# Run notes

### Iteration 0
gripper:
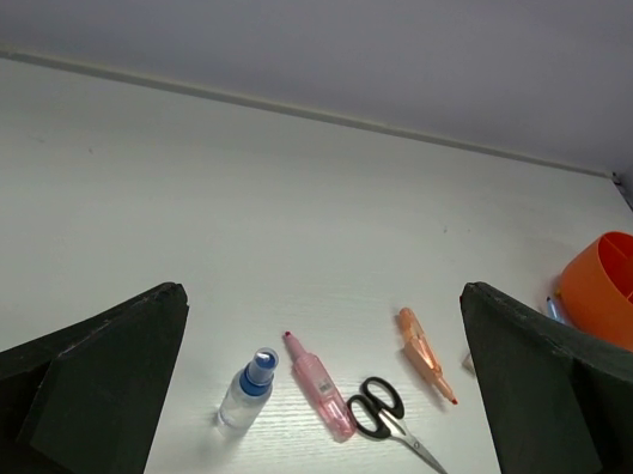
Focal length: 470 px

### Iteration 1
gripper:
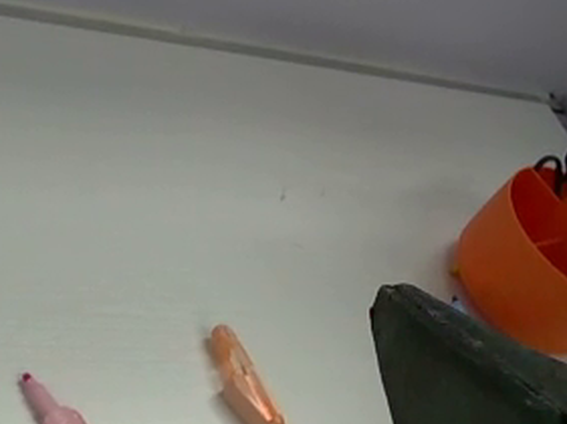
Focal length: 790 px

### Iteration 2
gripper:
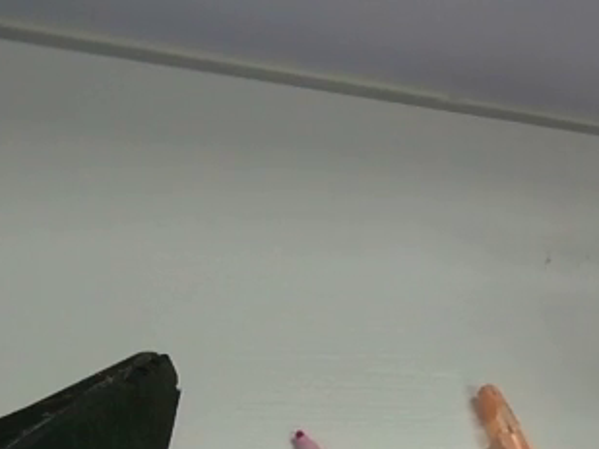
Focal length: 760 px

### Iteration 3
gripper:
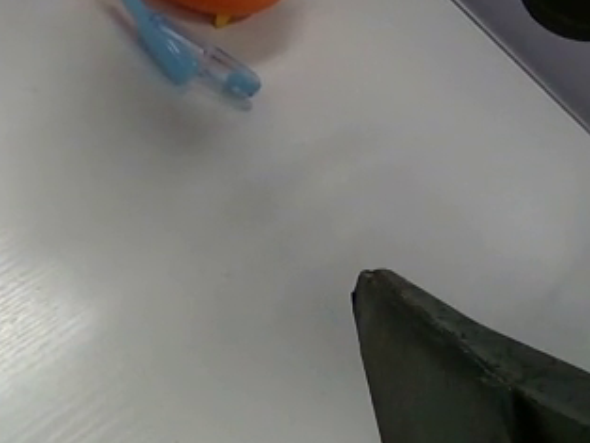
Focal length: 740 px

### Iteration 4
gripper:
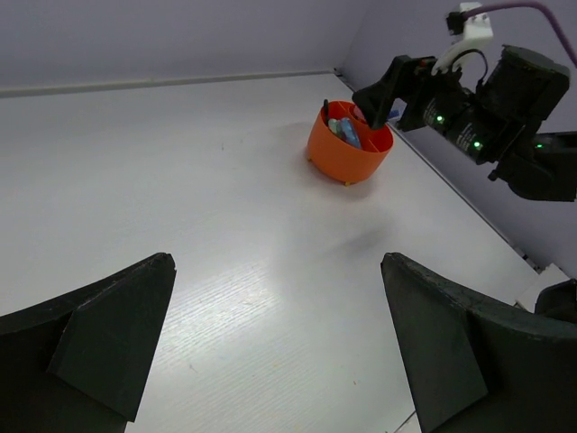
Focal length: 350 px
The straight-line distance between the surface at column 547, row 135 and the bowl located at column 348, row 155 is 29.0 cm.
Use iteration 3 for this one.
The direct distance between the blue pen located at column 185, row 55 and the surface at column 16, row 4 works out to 10.9 cm.
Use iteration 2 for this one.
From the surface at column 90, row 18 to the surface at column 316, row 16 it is 19.1 cm.
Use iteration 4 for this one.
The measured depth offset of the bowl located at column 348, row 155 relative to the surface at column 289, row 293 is 11.6 cm.
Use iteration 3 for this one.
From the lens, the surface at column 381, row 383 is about 13.8 cm away.
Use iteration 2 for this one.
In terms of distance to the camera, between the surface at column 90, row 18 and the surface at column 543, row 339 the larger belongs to the surface at column 90, row 18.
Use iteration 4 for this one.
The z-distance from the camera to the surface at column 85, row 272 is 41.2 cm.
